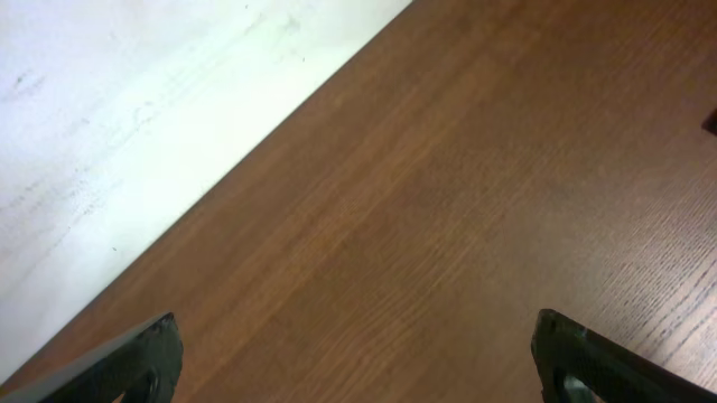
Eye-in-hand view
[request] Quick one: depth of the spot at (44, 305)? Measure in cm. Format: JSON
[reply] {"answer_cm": 33}
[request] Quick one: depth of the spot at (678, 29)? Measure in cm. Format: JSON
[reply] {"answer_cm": 39}
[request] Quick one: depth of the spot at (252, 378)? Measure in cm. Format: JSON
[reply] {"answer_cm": 33}
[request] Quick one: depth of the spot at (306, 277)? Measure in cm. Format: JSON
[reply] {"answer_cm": 36}
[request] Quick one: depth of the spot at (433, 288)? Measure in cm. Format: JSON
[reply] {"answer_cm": 34}
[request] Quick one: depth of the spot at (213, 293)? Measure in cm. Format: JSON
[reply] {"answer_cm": 36}
